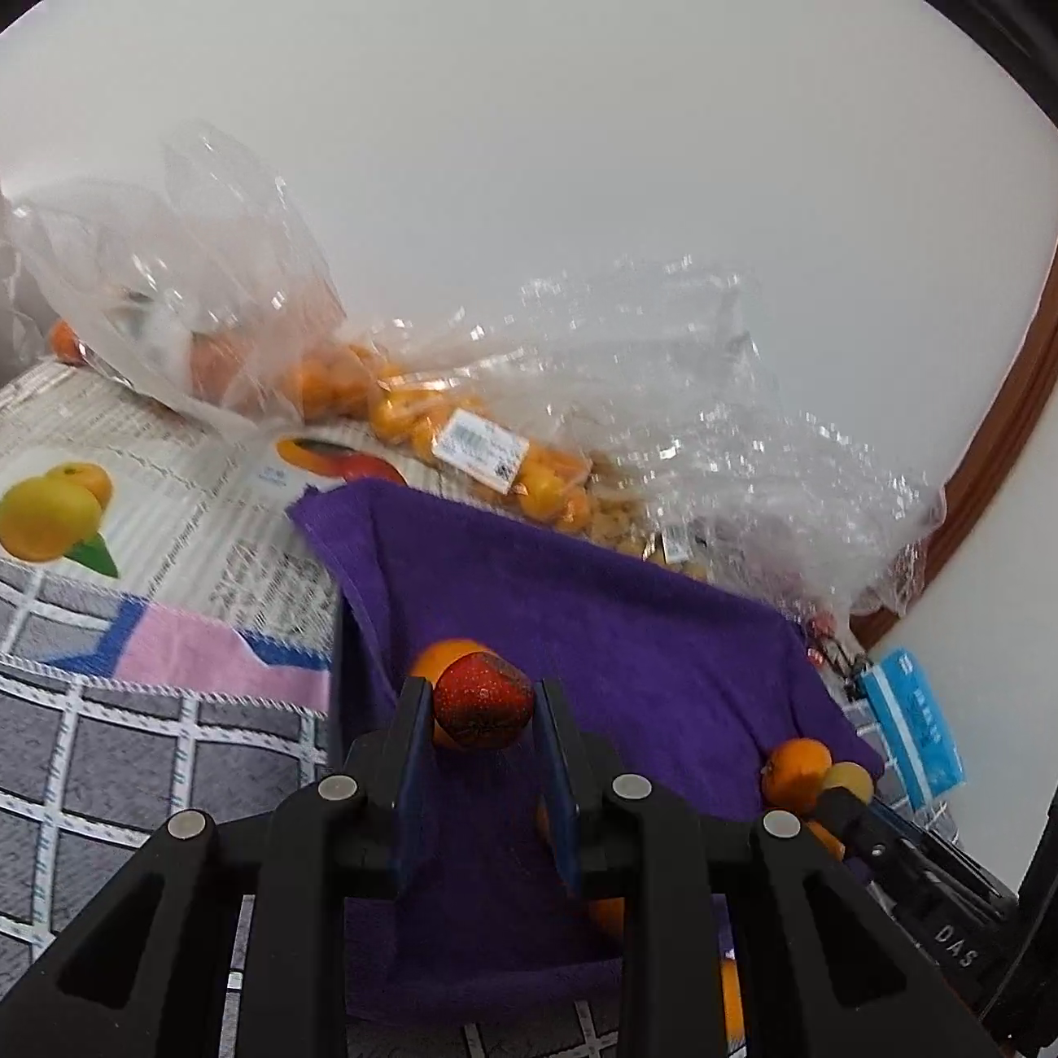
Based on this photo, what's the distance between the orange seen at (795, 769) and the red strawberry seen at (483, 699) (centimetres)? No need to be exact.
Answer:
20cm.
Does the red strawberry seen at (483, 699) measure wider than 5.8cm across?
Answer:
No.
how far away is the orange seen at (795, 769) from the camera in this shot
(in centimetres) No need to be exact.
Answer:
21cm.
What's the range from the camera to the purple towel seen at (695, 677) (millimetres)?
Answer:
280mm.
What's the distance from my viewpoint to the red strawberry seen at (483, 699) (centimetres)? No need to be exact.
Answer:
11cm.
